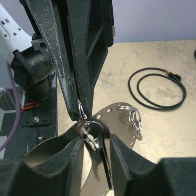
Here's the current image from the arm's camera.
Measure the sideways offset of the silver key located at column 89, row 140 from the jaws.

0.5 cm to the left or so.

